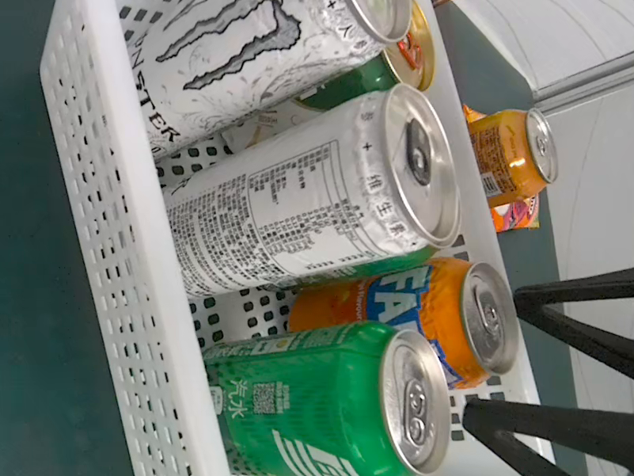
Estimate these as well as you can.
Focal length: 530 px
Along the camera's viewing axis, the spot at (x=594, y=100) is 92.9 centimeters out.
As for the spot at (x=318, y=433) and the spot at (x=311, y=13), the farther away is the spot at (x=318, y=433).
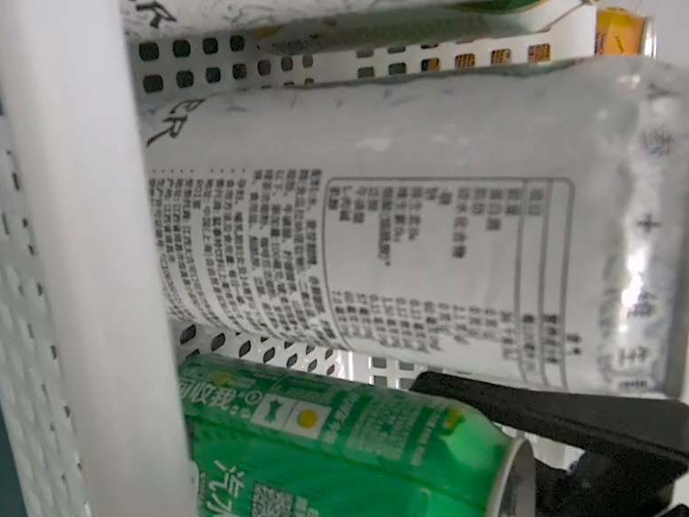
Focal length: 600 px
Along the camera's viewing axis, the spot at (x=278, y=385) is 17.9 centimeters out.
As for the spot at (x=452, y=208) and the spot at (x=4, y=433), the farther away is the spot at (x=4, y=433).
